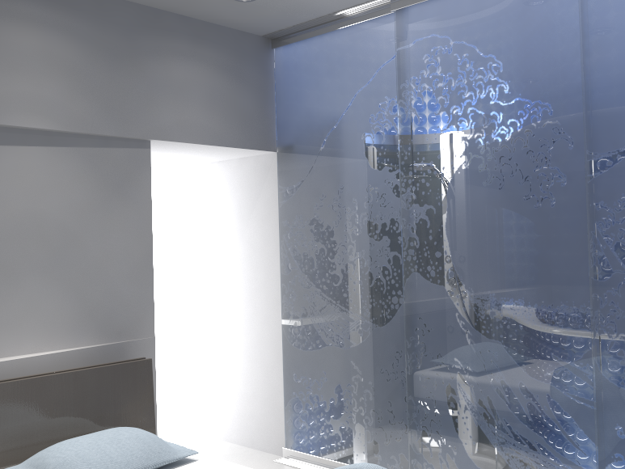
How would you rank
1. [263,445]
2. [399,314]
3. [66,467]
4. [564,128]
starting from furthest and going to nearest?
[263,445], [399,314], [564,128], [66,467]

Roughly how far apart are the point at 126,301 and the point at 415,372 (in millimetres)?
1617

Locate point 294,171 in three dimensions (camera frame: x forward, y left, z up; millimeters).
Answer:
(4579, 113, 406)

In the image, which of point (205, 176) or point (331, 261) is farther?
point (205, 176)

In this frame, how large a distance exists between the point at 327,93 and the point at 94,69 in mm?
1372

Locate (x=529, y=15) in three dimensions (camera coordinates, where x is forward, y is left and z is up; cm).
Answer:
(339, -104, 105)

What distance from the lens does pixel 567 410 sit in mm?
3290

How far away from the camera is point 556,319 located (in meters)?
3.32

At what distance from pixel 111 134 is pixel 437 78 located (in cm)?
175

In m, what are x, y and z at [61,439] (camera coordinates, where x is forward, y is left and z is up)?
(3.39, 1.17, -0.95)

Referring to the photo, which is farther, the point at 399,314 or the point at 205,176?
the point at 205,176

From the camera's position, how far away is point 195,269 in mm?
5376

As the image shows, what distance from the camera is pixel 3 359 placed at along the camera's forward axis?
11.1 feet

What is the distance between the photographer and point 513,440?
3.49 metres

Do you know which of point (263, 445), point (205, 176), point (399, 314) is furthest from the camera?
point (205, 176)

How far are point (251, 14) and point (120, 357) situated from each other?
2088 millimetres

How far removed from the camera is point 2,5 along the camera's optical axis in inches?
135

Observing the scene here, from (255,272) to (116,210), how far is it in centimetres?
127

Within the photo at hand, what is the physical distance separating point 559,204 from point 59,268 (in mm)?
2465

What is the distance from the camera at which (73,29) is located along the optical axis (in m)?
3.68

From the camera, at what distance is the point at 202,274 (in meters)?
5.31

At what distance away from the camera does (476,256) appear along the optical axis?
362cm

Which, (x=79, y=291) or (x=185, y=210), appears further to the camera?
(x=185, y=210)
